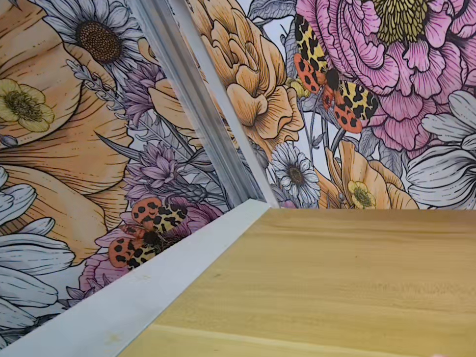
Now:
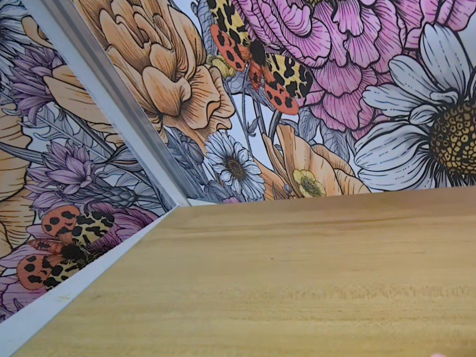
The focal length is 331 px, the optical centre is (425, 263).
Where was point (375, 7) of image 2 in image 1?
[442, 49]
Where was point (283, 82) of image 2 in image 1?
[351, 105]
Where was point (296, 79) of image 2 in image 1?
[363, 103]
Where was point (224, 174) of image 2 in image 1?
[284, 180]
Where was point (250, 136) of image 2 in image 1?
[314, 148]
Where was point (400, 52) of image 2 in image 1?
[460, 88]
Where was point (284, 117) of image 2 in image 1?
[347, 134]
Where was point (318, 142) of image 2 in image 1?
[375, 158]
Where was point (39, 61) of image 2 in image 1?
[146, 74]
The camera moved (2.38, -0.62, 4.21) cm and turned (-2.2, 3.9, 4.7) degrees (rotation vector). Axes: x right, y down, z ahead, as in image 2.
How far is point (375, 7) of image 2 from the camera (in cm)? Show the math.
Match in image 1: (442, 49)
Lens distortion: small, but non-square pixels can throw off triangulation
Depth by eye ≈ 31.9 cm
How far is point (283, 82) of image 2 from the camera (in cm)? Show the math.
Match in image 1: (351, 105)
Lens distortion: small, but non-square pixels can throw off triangulation
Depth by eye ≈ 42.2 cm
